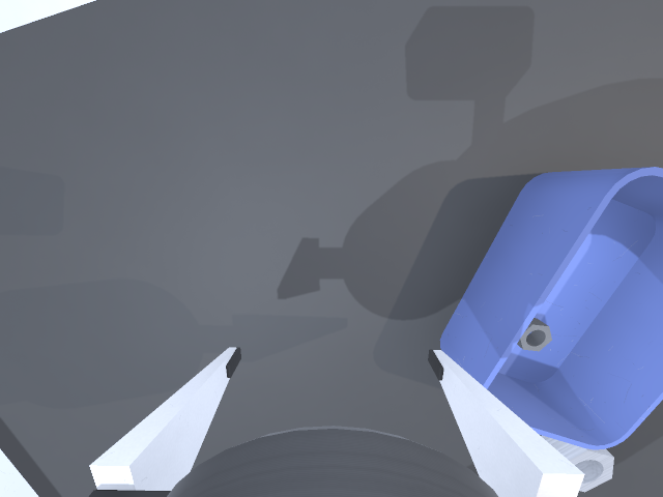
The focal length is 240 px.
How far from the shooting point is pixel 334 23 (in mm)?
126

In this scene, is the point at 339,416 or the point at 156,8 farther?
the point at 339,416

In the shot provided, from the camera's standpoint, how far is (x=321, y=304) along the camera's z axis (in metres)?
0.169

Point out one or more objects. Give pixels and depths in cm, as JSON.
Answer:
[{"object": "nut", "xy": [536, 337], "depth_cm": 16.6}, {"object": "tray", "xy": [582, 312], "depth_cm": 16.5}]

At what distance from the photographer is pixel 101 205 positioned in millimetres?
152

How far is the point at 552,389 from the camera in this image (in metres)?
0.173

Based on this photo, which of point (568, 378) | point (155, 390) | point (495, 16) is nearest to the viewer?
point (495, 16)

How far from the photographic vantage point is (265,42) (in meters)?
0.129

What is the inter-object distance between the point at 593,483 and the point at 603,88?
277 mm

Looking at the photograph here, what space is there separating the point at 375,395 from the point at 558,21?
25.6 cm

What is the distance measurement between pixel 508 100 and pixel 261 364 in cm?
23.4

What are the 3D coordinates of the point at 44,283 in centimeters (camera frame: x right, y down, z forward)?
(-19.9, 2.4, 16.7)

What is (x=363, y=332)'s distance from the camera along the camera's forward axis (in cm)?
17.5

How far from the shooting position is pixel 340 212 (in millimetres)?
152

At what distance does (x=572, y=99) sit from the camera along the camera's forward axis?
134 mm

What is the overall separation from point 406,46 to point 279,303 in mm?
171

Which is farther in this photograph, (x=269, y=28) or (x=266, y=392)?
(x=266, y=392)

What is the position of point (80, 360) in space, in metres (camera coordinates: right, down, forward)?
(-0.191, 0.086, 0.183)
